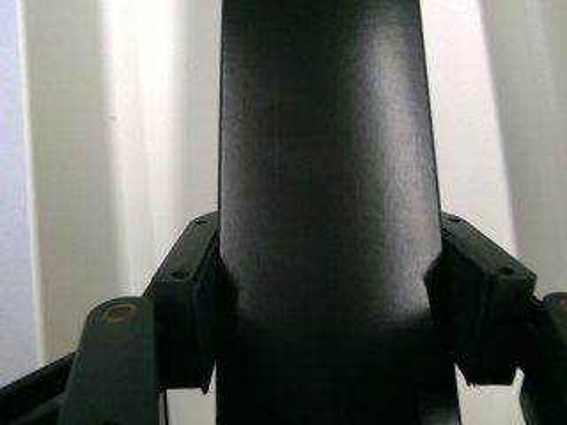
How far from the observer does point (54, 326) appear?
0.13 m

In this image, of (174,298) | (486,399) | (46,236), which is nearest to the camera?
(174,298)

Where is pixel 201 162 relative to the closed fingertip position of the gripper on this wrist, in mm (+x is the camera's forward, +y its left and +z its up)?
(44, 44, 27)

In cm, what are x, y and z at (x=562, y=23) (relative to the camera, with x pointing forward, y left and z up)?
(15.2, -11.3, 7.6)

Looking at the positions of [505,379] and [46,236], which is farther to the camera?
[46,236]

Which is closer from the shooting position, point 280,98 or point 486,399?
point 280,98

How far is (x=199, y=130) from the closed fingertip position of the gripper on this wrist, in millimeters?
75

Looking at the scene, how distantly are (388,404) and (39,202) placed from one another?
0.393 ft

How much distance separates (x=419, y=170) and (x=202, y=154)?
97mm

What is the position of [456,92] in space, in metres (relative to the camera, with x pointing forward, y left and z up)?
(0.162, -0.073, 0.051)

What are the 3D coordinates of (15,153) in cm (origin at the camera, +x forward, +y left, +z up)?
(15.4, 10.7, 2.4)

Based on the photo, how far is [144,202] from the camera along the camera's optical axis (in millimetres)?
154

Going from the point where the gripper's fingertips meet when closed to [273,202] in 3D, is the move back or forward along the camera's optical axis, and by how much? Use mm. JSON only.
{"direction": "back", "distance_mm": 32}

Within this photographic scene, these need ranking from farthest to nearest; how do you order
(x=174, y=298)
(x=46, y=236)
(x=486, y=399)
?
(x=486, y=399), (x=46, y=236), (x=174, y=298)

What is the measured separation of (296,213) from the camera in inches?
3.12

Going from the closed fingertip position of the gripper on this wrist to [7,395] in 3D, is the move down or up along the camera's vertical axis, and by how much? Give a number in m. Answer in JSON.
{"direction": "down", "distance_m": 0.021}

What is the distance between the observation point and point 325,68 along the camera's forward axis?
8.4cm

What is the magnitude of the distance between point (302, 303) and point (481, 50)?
148 millimetres

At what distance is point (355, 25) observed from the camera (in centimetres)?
8.4

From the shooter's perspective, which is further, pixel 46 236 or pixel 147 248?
pixel 147 248

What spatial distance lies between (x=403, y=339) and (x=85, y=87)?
14.2 cm

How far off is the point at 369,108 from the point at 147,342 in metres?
0.06

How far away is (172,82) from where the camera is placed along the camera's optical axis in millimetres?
157

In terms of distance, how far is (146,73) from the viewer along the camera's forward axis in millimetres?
157

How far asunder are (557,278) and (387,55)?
0.13m

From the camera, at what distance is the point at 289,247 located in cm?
7.8

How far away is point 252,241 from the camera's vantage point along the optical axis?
0.261ft
